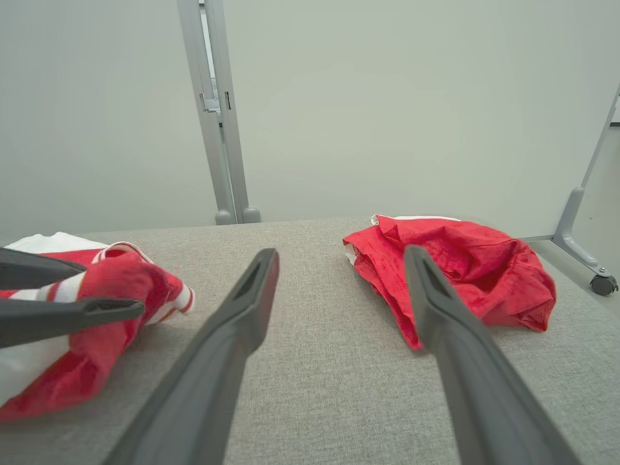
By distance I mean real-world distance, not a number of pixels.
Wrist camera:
- distance between the point at (x=32, y=411) and the point at (x=124, y=67): 57.5 centimetres
- the point at (x=464, y=58) range from camera: 65.4 centimetres
- camera depth of the point at (x=158, y=333): 26.1 centimetres
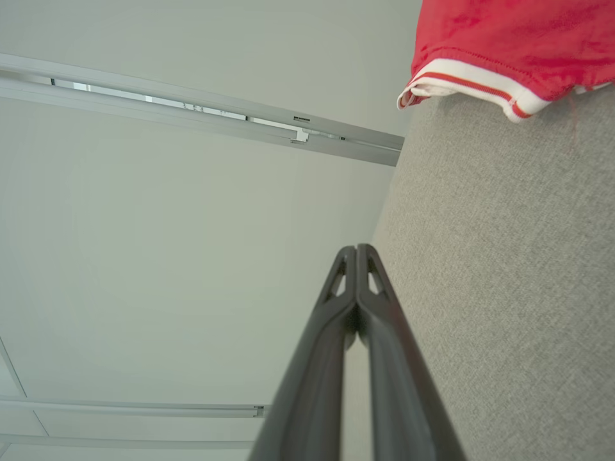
- distance between the point at (x=251, y=258) and the point at (x=87, y=425): 85.0 centimetres
- the point at (x=251, y=258) range from camera: 80.6 centimetres
- camera depth of the point at (x=87, y=425): 107.0 centimetres
